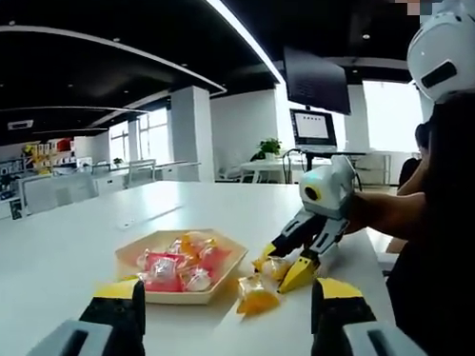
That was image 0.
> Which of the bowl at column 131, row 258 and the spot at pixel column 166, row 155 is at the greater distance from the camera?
It would be the spot at pixel column 166, row 155.
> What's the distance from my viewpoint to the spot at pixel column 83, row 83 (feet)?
Roughly 9.1 feet.
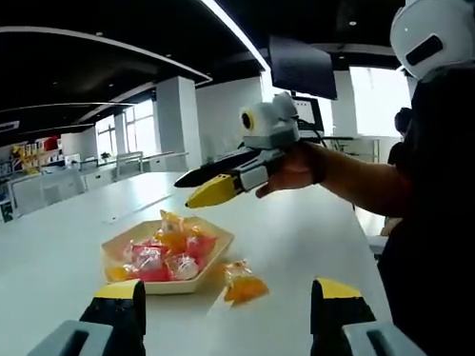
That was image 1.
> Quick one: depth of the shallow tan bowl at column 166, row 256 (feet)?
Estimated at 0.8 feet.
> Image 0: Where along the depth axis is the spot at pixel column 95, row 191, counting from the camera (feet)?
About 3.0 feet.
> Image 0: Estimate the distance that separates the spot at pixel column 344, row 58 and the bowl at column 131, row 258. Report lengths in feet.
Close to 13.2 feet.
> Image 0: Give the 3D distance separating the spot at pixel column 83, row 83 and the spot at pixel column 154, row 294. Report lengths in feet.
14.5 feet
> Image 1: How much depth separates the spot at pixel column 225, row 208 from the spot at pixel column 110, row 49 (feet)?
Just about 5.7 feet.
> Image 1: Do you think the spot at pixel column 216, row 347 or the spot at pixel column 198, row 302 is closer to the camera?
That would be the spot at pixel column 216, row 347.
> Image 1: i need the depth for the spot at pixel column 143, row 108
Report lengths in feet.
Maybe 16.2 feet.
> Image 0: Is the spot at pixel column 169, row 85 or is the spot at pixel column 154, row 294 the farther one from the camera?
The spot at pixel column 169, row 85 is farther.
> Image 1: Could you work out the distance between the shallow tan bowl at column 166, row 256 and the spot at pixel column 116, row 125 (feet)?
Around 20.7 feet, point to point.
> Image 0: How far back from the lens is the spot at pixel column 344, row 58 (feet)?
The camera is 9.2 feet from the spot at pixel column 344, row 58.
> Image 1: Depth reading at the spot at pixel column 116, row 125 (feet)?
Roughly 16.9 feet from the viewpoint.
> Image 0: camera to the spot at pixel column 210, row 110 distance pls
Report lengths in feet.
Depth: 14.6 feet.
